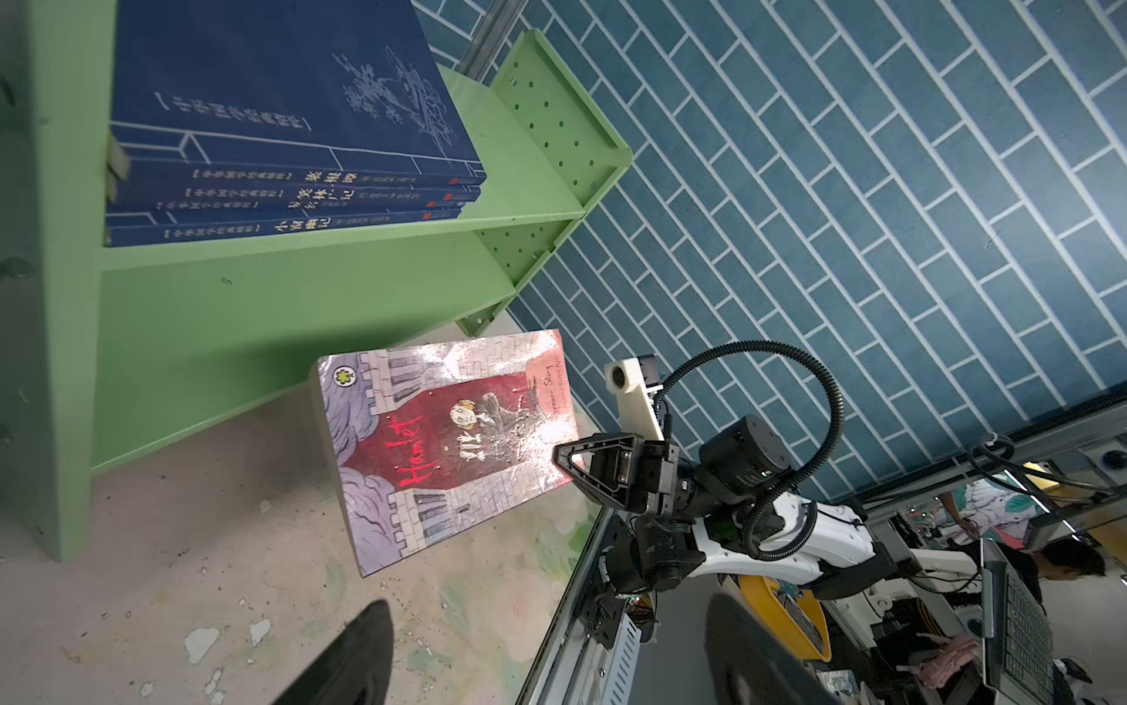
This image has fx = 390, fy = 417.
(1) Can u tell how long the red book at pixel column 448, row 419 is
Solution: Around 19.5 centimeters, longest side.
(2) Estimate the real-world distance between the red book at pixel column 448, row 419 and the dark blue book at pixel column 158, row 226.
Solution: About 18.9 centimeters, straight-line.
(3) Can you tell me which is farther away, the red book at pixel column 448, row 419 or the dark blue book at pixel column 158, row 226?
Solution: I'd go with the red book.
